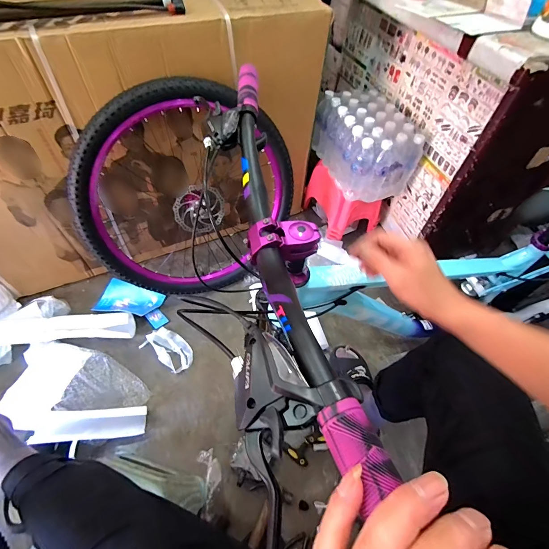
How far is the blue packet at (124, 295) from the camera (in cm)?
109.1
